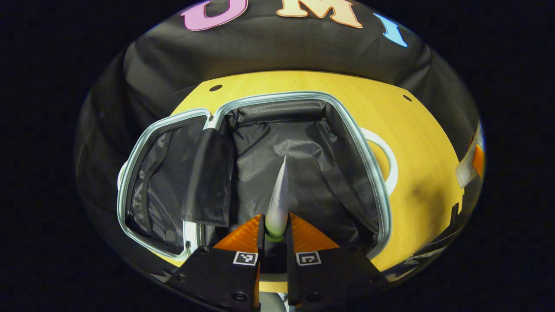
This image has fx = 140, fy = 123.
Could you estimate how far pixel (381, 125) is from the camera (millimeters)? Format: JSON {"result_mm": 268}
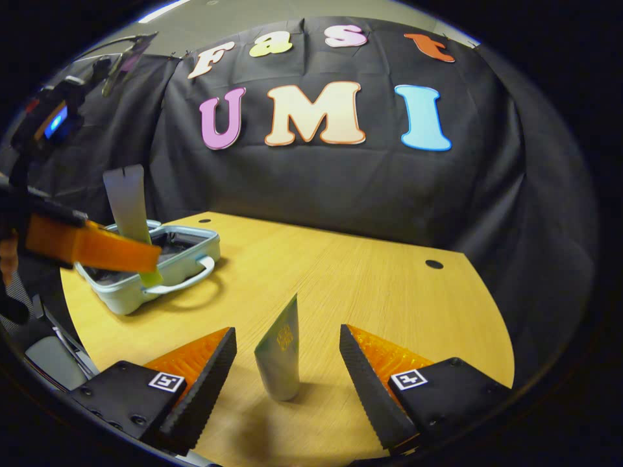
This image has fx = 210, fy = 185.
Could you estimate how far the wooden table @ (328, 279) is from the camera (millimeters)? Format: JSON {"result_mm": 457}
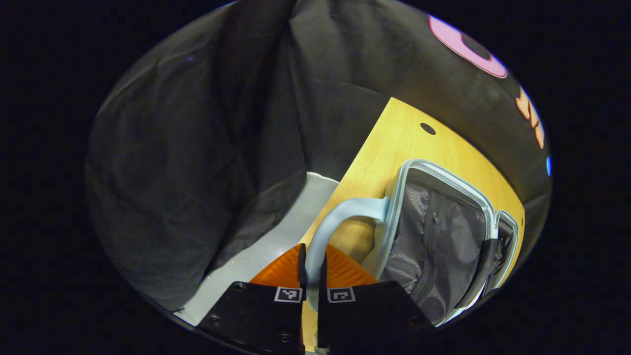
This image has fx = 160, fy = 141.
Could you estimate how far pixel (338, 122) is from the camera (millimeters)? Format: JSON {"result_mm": 616}
